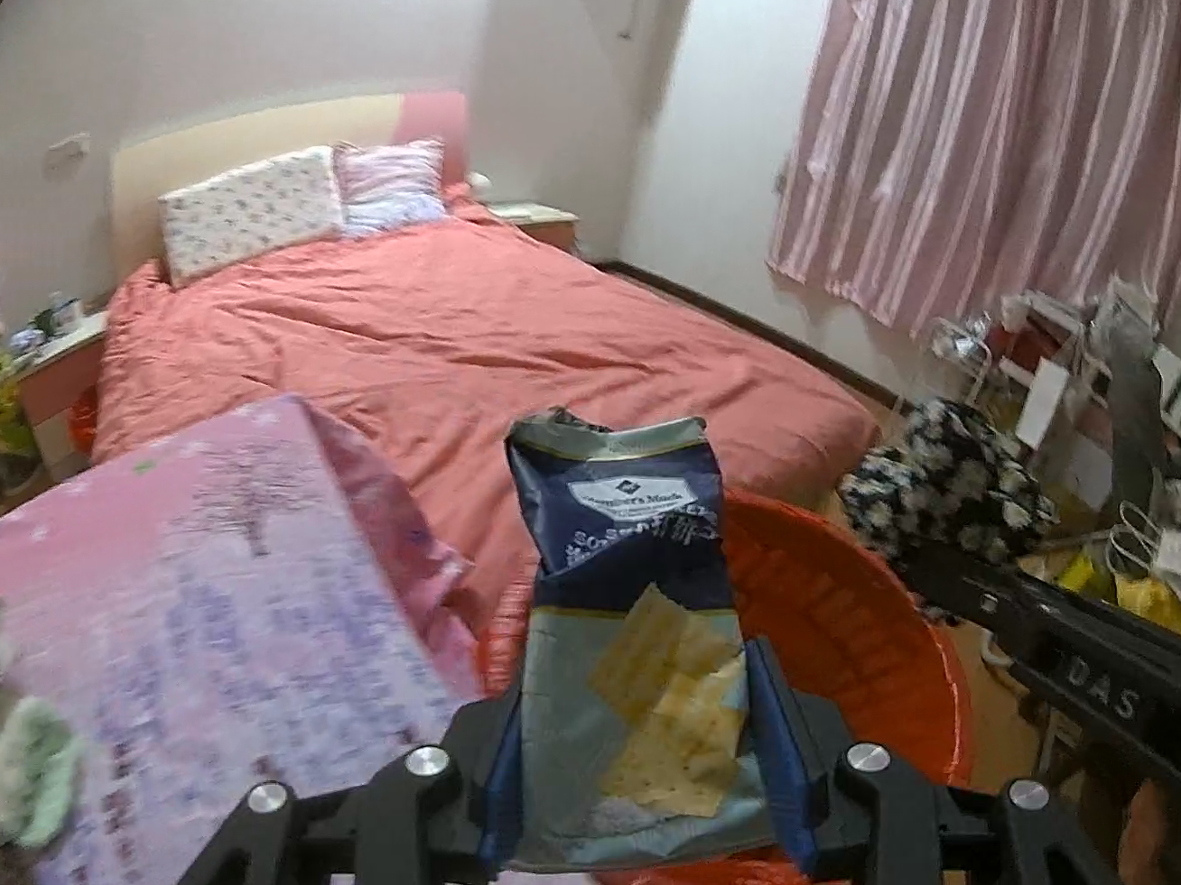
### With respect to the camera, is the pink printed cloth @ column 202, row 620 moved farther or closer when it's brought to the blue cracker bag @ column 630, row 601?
closer

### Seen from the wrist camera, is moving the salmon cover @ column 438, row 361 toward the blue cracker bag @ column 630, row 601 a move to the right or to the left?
right

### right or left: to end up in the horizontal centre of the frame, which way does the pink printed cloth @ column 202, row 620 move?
right

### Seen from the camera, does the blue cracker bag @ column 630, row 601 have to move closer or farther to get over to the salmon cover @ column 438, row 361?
farther

